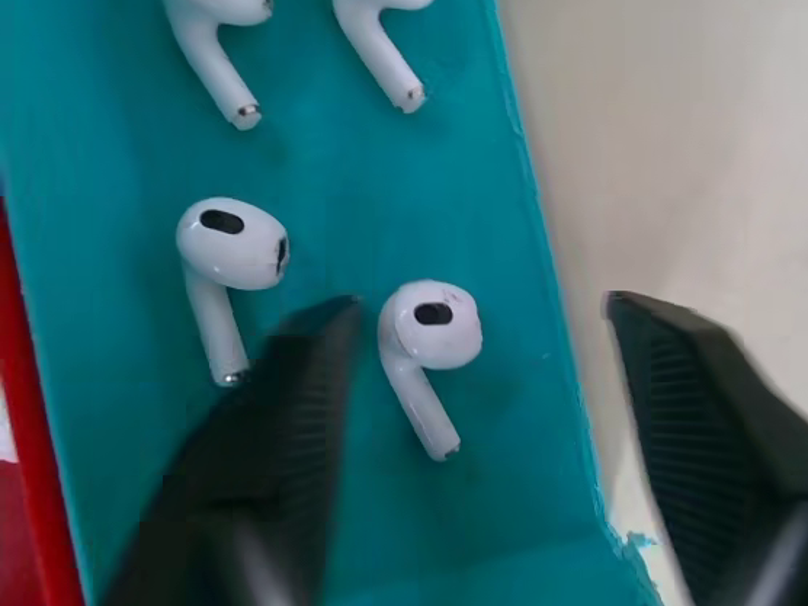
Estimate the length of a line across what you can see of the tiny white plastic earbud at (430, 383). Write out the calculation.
Real span ≈ 3.4 cm
Edge pixels: (430, 281), (430, 457)
Apparent span = 457 − 281 = 176 px
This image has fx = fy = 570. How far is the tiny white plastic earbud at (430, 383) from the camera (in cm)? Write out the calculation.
Distance = focal length × real span ÷ apparent span = 570 × 3.4 ÷ 176 = 11.0 cm
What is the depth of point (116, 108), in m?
0.101
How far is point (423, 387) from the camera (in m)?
0.107
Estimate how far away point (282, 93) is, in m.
0.111
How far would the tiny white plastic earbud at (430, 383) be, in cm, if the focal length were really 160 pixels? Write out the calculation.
Distance = focal length × real span ÷ apparent span = 160 × 3.4 ÷ 176 = 3.1 cm
